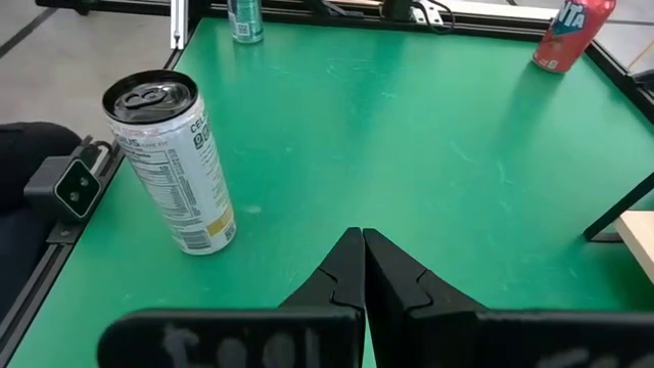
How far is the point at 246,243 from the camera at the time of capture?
315 mm

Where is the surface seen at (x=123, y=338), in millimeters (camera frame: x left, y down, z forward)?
(22, 16, 34)

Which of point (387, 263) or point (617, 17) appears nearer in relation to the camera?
point (387, 263)

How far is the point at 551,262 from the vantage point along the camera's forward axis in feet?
1.070

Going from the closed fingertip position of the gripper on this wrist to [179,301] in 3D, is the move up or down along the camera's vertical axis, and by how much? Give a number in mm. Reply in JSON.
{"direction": "down", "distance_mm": 79}

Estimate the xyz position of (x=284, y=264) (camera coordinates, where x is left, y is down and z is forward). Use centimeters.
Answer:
(4.3, 7.3, 30.4)

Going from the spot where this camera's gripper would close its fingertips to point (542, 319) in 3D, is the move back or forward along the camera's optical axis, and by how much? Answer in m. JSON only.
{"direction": "back", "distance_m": 0.075}

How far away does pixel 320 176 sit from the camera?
377 millimetres

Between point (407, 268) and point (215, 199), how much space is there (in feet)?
0.700

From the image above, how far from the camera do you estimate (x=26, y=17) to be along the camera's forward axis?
2.275 meters

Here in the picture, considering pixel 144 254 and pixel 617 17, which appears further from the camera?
pixel 617 17

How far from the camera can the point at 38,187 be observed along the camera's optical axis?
0.276 meters

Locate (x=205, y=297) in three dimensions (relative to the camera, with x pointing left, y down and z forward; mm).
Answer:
(106, 95, 278)

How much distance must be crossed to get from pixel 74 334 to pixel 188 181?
0.515 feet

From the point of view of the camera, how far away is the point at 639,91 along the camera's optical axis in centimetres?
52.2

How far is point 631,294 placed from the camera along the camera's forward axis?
1.017 feet

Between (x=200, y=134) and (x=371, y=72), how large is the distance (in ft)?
1.228

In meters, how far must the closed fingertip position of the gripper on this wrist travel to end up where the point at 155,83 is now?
0.180

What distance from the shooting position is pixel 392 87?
502 millimetres

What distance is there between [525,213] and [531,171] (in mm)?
74

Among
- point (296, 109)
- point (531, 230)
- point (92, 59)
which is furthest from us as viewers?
point (92, 59)

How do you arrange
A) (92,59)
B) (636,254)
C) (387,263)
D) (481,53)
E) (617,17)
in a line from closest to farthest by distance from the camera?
(387,263) → (636,254) → (481,53) → (92,59) → (617,17)

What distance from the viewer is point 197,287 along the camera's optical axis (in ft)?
0.931

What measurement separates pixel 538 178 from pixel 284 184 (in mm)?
305

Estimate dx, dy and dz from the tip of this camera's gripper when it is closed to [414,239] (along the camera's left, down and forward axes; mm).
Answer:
(-72, 36, 222)

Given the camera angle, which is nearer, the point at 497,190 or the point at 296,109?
the point at 497,190

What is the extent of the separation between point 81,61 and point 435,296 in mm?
2577
